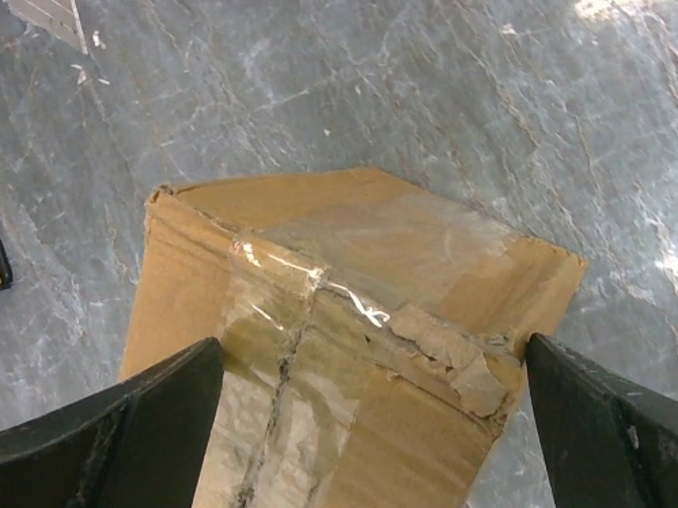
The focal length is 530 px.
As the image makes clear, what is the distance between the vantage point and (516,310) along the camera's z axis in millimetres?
147

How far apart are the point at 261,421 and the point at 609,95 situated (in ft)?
0.614

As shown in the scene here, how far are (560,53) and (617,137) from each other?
4.3cm

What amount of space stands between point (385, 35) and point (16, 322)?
13.22 inches

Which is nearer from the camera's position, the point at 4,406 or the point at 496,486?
the point at 496,486

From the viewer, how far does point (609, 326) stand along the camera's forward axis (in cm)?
23.0

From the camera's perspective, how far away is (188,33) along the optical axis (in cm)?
29.7

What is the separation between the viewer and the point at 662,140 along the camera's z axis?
0.210 m

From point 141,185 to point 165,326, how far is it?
7.71 inches

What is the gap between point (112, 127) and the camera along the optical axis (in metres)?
0.331

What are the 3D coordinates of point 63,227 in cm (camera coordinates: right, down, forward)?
(-18.1, -1.7, 36.5)

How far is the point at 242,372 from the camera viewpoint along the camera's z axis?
147 millimetres

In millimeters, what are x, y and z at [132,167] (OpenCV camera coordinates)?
(-123, -51, 331)

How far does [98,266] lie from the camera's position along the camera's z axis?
14.11 inches

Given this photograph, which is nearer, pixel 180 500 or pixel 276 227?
pixel 180 500

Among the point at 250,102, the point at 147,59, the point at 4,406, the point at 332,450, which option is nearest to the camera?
the point at 332,450

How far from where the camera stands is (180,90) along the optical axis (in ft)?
1.004

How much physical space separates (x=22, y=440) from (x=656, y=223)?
0.229 metres

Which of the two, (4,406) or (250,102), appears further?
(4,406)

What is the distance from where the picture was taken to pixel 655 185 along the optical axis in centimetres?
21.3

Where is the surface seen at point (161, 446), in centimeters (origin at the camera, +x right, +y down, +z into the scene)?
(-3.6, 3.9, 10.9)

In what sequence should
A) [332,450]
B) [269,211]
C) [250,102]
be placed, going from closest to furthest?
[332,450]
[269,211]
[250,102]

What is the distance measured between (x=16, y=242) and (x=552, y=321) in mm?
368
